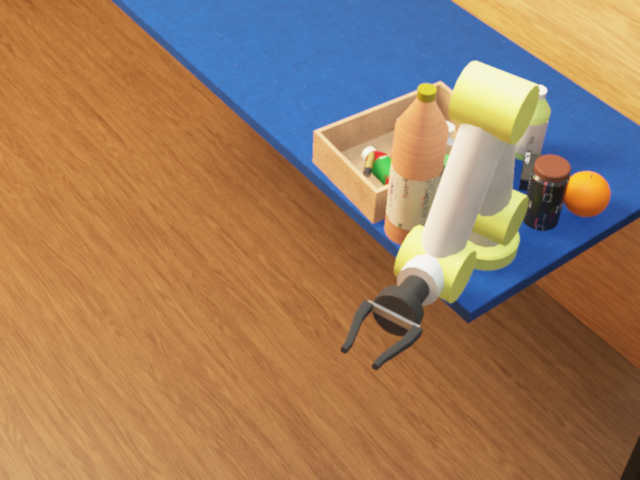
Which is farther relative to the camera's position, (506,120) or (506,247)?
(506,247)

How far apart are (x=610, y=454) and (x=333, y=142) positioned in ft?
3.196

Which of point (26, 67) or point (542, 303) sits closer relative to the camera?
point (542, 303)

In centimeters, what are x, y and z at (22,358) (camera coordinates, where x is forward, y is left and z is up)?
(242.5, 70.5, -28.1)

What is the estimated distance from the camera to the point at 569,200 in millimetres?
1836

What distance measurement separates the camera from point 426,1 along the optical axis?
2.364 metres

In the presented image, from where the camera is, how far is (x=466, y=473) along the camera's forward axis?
224.1cm

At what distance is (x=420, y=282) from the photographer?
1578mm

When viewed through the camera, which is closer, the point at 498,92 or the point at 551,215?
the point at 498,92

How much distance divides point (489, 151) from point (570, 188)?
0.384 meters

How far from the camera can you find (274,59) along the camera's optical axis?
2185 mm

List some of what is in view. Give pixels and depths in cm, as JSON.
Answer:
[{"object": "bottle", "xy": [415, 164], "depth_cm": 166.8}]

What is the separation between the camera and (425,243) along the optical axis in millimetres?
1614

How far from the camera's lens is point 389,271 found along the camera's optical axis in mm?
2660

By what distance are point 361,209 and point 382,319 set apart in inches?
13.83

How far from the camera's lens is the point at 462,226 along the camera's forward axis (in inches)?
62.06

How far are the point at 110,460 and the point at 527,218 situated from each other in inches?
41.71

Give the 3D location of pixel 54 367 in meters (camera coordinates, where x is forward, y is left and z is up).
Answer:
(2.410, 0.625, -0.300)
